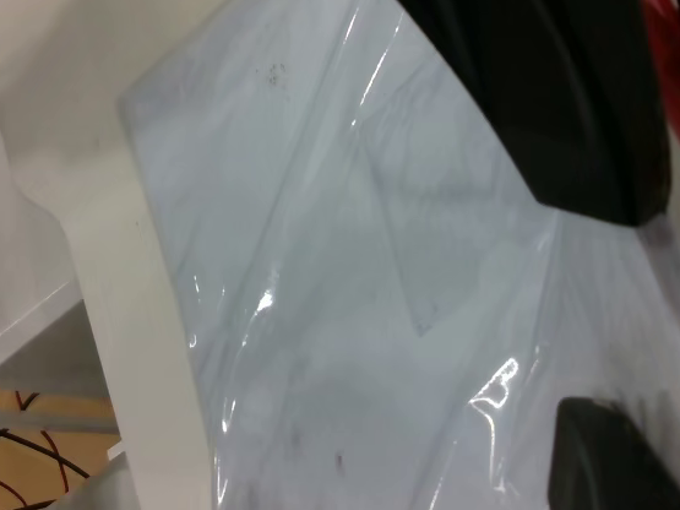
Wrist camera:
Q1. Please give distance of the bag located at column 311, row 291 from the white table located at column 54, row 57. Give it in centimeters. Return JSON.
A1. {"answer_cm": 23.6}

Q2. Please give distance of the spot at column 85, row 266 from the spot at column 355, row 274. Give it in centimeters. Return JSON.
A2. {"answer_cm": 16.3}

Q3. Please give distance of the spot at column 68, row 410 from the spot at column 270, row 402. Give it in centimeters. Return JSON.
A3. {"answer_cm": 91.7}

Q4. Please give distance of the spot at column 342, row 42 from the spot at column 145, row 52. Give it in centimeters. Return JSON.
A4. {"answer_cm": 11.9}

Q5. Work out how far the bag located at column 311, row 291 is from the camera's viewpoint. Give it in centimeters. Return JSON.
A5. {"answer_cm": 26.2}

